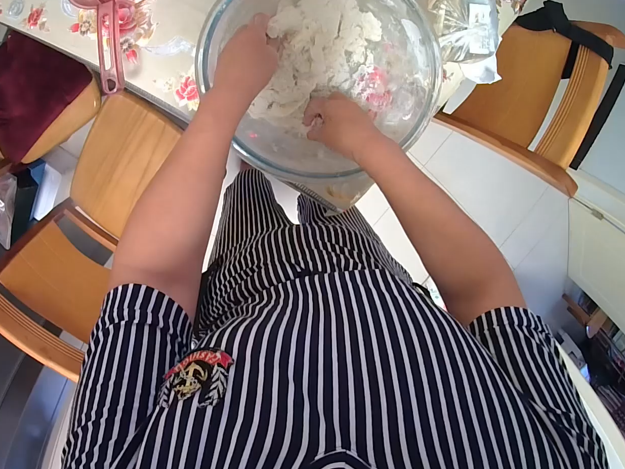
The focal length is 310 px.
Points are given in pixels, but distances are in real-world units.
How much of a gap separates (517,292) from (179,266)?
0.311 metres

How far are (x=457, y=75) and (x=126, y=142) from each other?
780mm

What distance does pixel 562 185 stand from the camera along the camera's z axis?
392 millimetres

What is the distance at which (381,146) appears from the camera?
0.342 metres

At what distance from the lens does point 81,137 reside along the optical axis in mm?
954

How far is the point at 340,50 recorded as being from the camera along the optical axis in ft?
1.226

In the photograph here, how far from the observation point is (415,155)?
1284 mm

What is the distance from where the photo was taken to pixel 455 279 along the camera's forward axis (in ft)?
0.919

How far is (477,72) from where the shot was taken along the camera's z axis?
1.477 feet

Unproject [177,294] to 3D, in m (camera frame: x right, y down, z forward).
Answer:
(-0.112, 0.048, 0.237)

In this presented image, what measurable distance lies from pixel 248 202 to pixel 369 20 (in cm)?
46.1

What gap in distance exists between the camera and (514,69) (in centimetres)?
56.3

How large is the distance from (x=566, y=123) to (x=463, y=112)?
29.2cm

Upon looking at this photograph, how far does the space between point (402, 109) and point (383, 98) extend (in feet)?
0.164

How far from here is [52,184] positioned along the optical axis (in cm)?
88.5

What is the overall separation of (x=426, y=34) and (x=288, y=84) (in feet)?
0.656

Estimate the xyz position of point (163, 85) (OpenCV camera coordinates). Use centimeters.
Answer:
(-22.5, -23.1, 39.5)

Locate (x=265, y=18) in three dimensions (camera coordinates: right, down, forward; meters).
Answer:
(-0.056, -0.270, 0.314)
